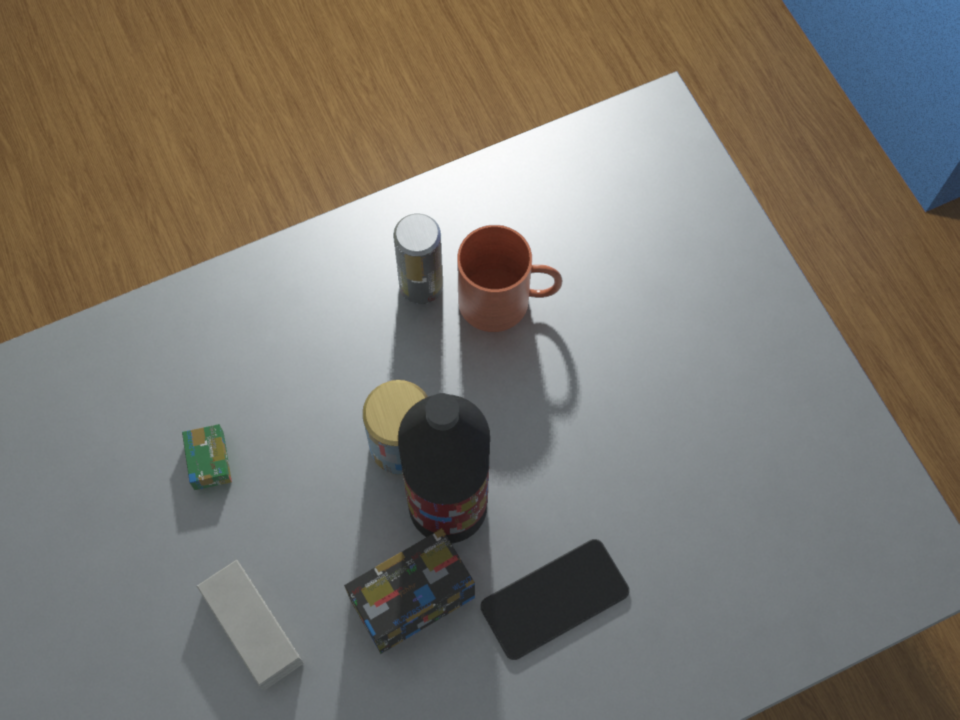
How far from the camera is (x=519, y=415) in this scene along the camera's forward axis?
1.492 meters

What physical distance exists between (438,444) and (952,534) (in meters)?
0.625

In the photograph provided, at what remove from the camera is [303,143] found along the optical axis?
2.374 metres

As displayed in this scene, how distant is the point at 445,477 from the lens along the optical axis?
1216mm

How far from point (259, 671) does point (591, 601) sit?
0.357 m

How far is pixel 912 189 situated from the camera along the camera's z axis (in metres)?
2.334

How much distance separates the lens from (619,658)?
138.8 centimetres

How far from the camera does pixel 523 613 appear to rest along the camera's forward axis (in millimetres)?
1398

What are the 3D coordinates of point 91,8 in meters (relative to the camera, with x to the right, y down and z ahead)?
(-0.740, -0.669, 2.484)

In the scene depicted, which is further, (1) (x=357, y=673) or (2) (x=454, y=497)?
(1) (x=357, y=673)

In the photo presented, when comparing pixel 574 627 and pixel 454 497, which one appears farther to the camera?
pixel 574 627

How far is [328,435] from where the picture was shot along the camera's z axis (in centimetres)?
148.1

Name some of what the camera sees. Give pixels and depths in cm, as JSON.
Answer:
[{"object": "mug", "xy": [498, 268], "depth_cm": 155.6}, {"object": "phone", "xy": [554, 599], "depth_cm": 140.4}]

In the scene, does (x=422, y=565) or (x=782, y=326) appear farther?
(x=782, y=326)

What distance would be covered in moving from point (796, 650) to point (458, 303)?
0.543 metres

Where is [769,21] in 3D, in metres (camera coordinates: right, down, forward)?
(0.551, -0.644, 2.482)

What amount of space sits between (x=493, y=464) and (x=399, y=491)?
4.32 inches

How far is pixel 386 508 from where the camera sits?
1449 mm
